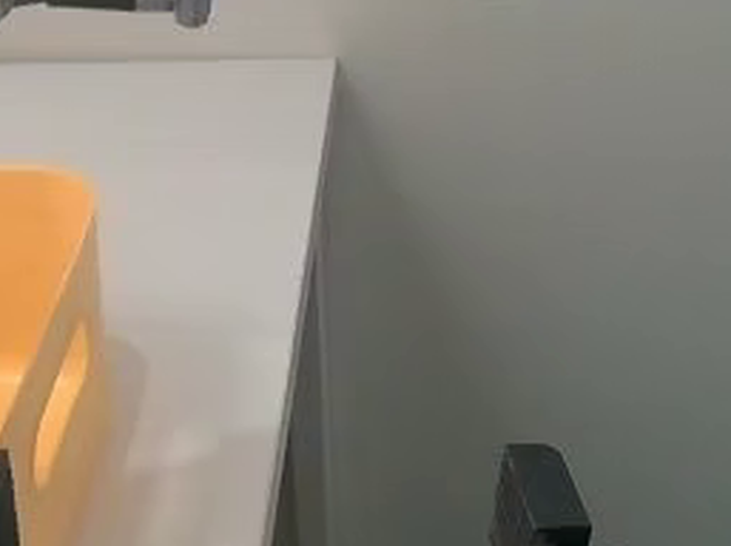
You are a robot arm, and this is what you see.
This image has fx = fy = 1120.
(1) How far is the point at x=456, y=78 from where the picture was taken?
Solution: Maybe 83 cm.
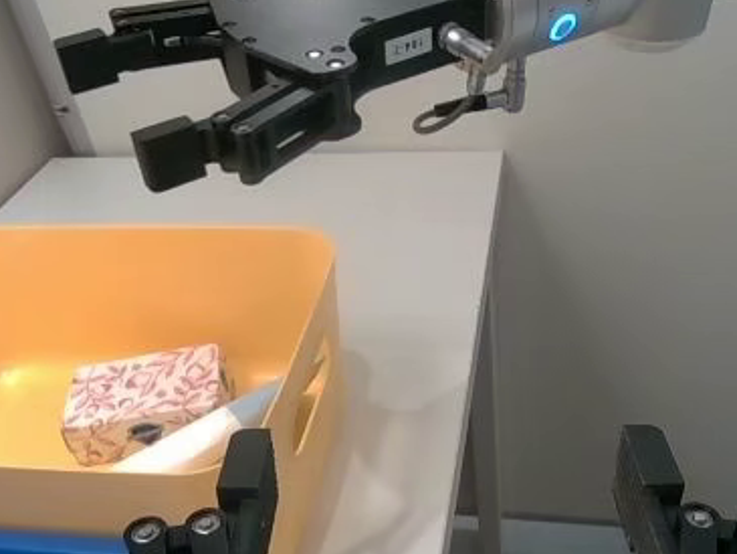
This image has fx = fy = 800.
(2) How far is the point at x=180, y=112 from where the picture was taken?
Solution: Maybe 85 cm.
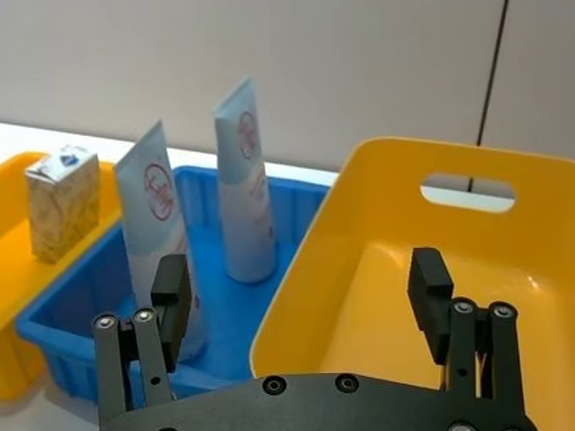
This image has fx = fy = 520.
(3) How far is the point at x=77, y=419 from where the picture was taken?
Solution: Maybe 35 cm.
